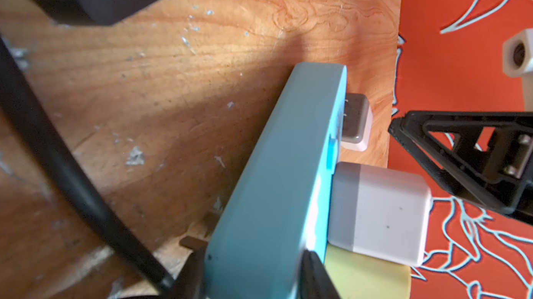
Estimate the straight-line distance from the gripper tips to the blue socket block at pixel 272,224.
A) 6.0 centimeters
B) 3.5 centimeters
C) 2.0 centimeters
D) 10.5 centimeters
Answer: C) 2.0 centimeters
